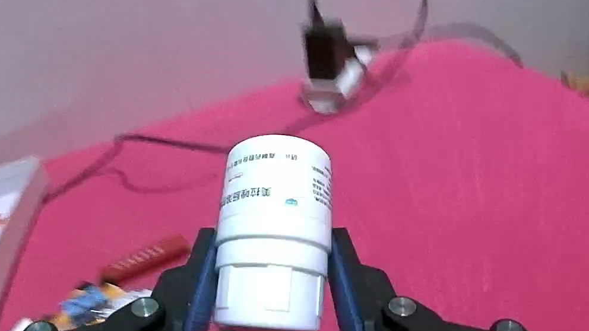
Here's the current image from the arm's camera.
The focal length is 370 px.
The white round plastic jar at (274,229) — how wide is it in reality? 3.4 cm or so.
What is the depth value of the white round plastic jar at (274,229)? Estimated at 10.0 cm.
